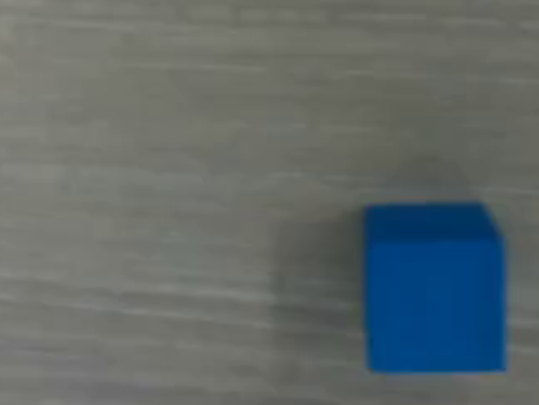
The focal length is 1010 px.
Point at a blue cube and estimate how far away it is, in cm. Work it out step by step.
Position in the image: (435, 296)
Opposite edges: (433, 205), (436, 371)
Span in the image = √((436 − 433)² + (371 − 205)²) = 166 px
Real span ≈ 3.3 cm
Distance from the camera = focal length × real span / span in the image = 1010 × 3.3 / 166 = 20.1 cm
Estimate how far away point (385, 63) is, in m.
0.201
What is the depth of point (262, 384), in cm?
21.6
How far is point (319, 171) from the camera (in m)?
0.206
